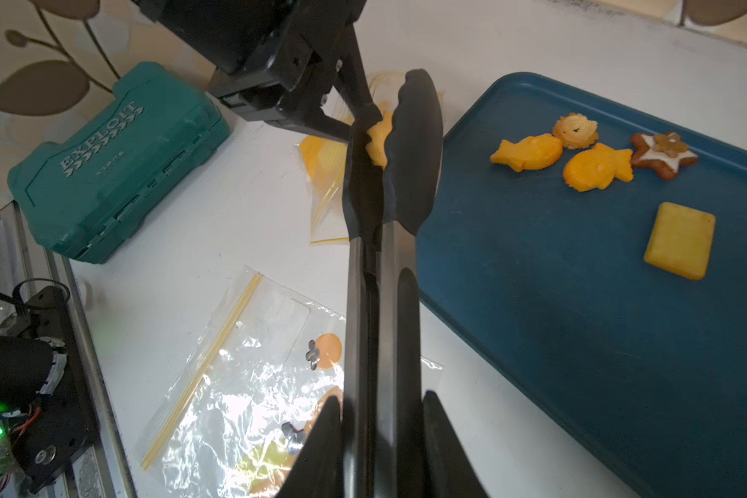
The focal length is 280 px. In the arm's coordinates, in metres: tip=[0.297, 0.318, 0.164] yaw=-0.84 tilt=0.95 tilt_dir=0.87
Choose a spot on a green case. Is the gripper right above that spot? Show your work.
Green case: pixel (88, 186)
Where the gripper would land: (377, 412)
Error right in the image: about -0.377 m
Error up in the image: about 0.219 m
Image right, in the arm's axes = (cos(yaw), sin(yaw)) = (cos(-0.84), sin(-0.84)) = (0.667, -0.745)
Image up, in the arm's axes = (-sin(yaw), cos(yaw)) = (0.745, 0.667)
Move = error right * image right + error up * image up = -0.377 * (0.667, -0.745) + 0.219 * (0.745, 0.667) = (-0.088, 0.427) m
Goal = tip + move = (0.297, 0.318) + (-0.088, 0.427) = (0.209, 0.745) m
Length of the move = sqrt((-0.088)^2 + 0.427^2) = 0.436 m
Lined up (within 0.02 m)? 0.436 >= 0.02, so no
